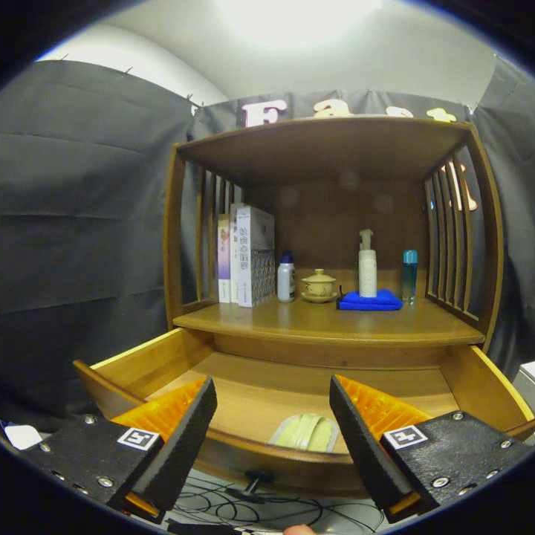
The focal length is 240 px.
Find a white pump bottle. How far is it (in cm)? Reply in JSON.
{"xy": [367, 265], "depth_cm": 55.3}
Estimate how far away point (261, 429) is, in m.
0.25
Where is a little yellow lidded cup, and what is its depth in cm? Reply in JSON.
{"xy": [319, 285], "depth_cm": 54.7}
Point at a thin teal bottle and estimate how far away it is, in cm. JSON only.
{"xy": [410, 273], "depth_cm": 51.3}
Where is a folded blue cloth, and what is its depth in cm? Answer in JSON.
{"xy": [370, 301], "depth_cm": 48.2}
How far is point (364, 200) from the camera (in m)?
0.61
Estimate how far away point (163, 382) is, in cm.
34.2
